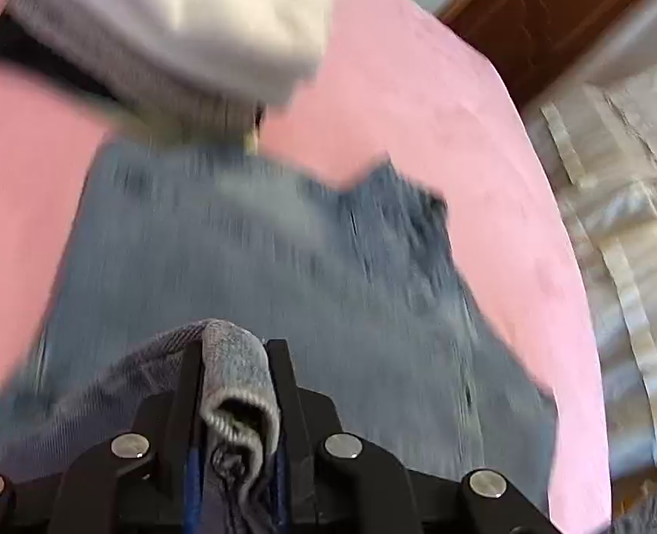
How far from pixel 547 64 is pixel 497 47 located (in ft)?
1.325

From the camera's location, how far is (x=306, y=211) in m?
0.439

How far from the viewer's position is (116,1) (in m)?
0.300

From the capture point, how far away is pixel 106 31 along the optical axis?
0.321 meters

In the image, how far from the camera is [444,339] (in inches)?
19.62

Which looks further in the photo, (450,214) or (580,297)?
(580,297)

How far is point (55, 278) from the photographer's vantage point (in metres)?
0.255

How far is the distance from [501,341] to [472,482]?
1.830 ft

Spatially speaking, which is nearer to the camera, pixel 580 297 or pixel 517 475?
pixel 517 475

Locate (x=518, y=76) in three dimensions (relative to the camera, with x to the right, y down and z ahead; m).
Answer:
(1.387, -1.266, 2.913)

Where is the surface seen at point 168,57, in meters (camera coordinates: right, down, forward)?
(-0.126, -0.173, 0.344)

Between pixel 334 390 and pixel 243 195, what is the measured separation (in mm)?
176

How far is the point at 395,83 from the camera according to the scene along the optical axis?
81.8 centimetres

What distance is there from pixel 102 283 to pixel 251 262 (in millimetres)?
124

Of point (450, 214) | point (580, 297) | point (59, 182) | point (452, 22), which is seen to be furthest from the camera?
point (452, 22)

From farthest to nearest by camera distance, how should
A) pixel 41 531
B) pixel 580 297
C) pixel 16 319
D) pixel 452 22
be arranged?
pixel 452 22 > pixel 580 297 > pixel 16 319 > pixel 41 531

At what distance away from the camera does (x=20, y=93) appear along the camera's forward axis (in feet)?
0.978

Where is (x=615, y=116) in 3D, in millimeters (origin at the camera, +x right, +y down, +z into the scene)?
(1304, -607, 1724)

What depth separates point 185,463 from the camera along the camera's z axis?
0.073 metres

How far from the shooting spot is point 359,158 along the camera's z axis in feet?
1.889

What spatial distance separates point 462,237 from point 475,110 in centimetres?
58.2

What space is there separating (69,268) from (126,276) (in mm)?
39
